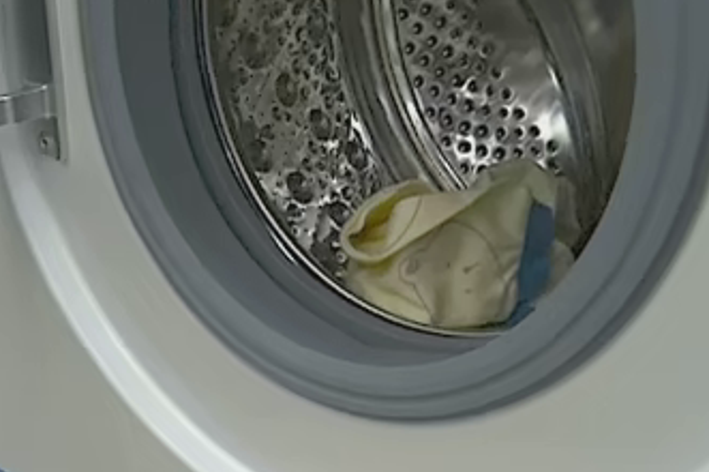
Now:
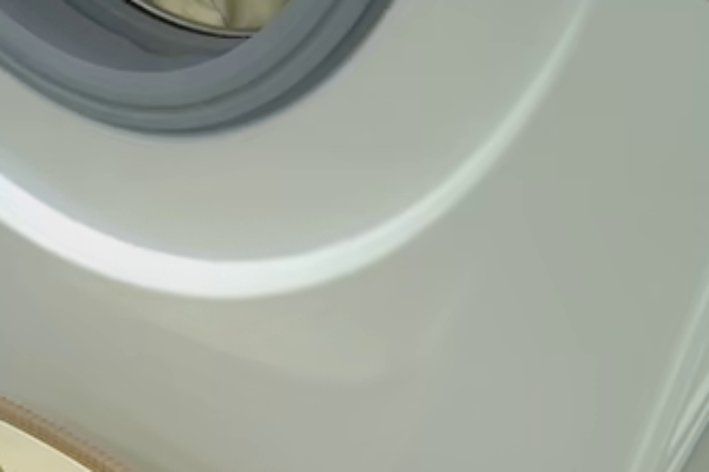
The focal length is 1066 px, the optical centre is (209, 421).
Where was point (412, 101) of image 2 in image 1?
[641, 415]
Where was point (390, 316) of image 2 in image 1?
out of view
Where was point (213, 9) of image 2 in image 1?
[422, 309]
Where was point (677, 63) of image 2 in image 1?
out of view
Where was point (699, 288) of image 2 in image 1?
out of view
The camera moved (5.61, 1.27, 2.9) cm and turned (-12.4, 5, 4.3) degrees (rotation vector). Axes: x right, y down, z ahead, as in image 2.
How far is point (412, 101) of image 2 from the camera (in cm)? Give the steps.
Same point in image 1: (641, 415)
Lens distortion: small
Without the rotation = (641, 415) rotated by (12.4, -5, -4.3) degrees = (536, 155)
Parallax in x = 536 - 412 = 124 px
Pixels from centre = 536 - 209 = 327 px
Depth = (focal length × move right - pixels from centre × move ahead) / parallax = (1066 × 5.61 - 327 × 2.9) / 124 = (5980.26 - 948.3) / 124 = 5031.96 / 124 = 40.6 cm
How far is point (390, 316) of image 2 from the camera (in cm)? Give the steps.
Same point in image 1: out of view, so can't triangulate
Depth by eye ≈ 45.5 cm
